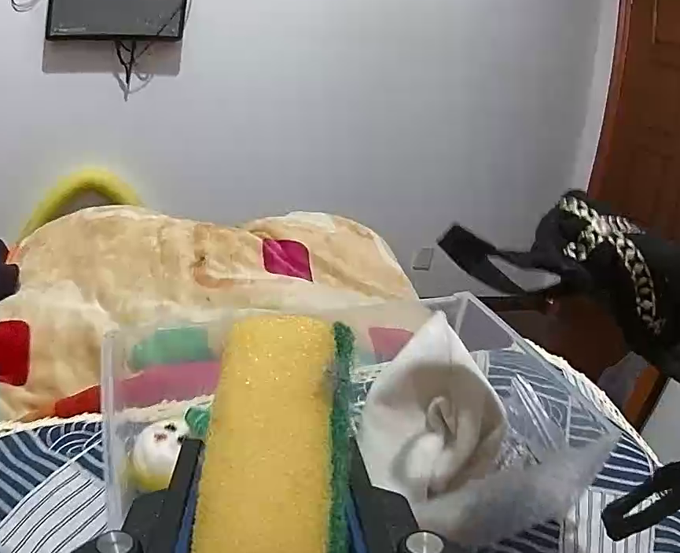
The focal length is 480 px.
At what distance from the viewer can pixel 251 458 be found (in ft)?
0.281

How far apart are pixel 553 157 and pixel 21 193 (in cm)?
219.8

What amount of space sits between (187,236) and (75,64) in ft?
2.884

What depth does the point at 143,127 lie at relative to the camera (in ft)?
4.411

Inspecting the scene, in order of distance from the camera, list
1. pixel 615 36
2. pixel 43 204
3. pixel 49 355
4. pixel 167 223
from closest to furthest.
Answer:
pixel 49 355, pixel 167 223, pixel 43 204, pixel 615 36

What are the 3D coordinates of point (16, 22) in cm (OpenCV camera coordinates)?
(-89.2, -78.4, 103.5)

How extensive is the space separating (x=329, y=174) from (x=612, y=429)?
153.1cm

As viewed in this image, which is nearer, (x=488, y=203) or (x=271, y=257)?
(x=271, y=257)

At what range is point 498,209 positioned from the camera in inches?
82.48

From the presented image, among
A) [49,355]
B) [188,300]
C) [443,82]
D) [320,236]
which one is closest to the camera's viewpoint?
[49,355]

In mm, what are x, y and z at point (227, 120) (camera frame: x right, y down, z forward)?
(-342, -501, 1452)

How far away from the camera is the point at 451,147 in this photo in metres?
1.850

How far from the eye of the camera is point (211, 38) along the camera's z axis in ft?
4.333

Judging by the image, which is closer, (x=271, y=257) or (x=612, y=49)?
(x=271, y=257)

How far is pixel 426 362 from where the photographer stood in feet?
0.735

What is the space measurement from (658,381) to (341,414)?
5.068 ft

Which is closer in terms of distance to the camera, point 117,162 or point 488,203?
point 117,162

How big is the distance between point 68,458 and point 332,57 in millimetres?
1526

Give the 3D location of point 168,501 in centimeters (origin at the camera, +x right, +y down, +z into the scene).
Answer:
(-3.2, 4.3, 8.1)

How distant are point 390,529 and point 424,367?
5.79 inches

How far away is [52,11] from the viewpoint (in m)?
1.018

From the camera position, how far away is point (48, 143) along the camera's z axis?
1.228 m

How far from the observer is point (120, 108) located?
1290 millimetres
